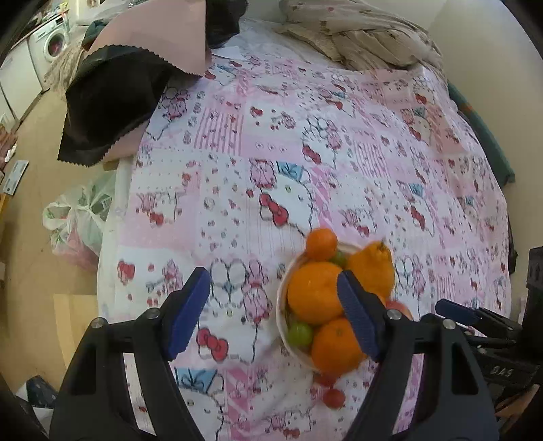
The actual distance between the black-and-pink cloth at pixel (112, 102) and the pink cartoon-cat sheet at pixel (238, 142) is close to 0.233 metres.
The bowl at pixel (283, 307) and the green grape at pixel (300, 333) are 0.042 metres apart.
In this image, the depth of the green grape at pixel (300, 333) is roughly 0.219 metres.
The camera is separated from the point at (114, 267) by 0.213 metres.
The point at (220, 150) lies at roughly 0.333 metres from the camera.
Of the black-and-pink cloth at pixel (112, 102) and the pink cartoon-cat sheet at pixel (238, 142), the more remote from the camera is the pink cartoon-cat sheet.
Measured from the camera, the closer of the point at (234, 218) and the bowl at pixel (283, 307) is the bowl at pixel (283, 307).
